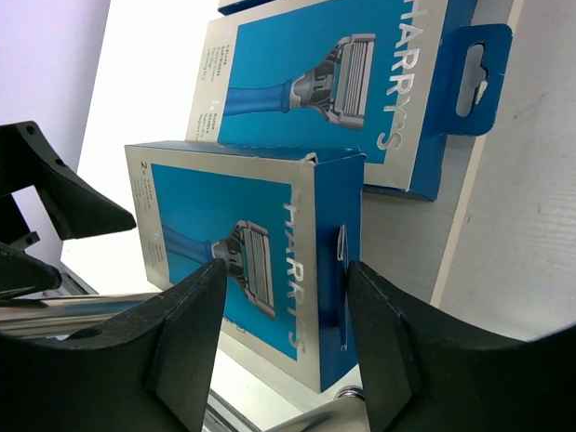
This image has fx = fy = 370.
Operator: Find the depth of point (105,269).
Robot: About 23.3 inches from the camera.
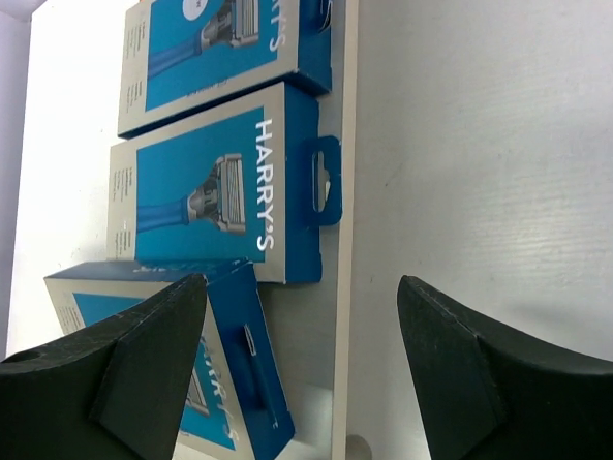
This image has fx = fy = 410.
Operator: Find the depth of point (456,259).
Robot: About 10.4 inches from the camera.
